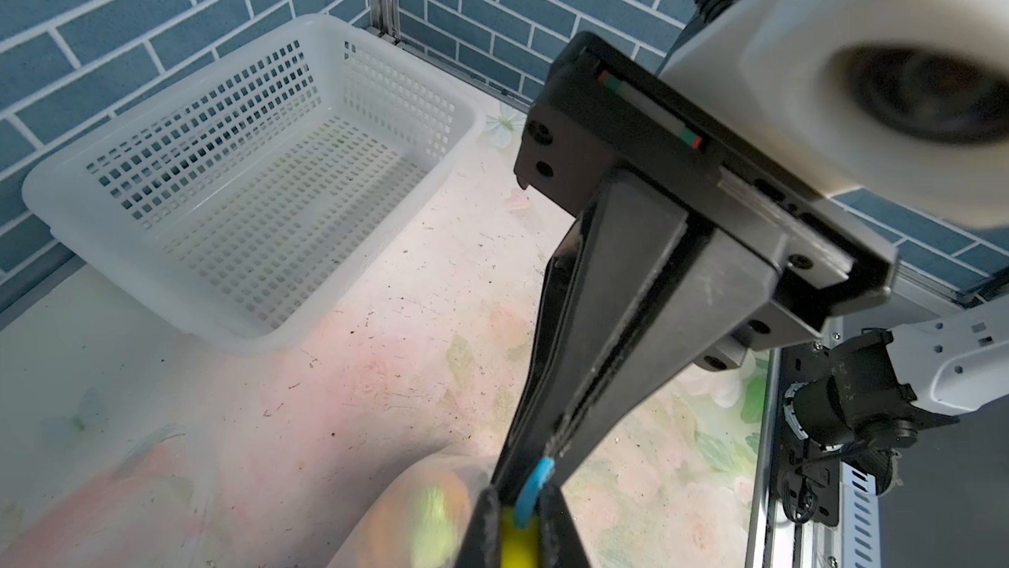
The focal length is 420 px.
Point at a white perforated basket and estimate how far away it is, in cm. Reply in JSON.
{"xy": [238, 195], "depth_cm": 48.6}
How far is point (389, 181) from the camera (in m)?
0.538
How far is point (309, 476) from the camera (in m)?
0.372
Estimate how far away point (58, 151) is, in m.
0.389
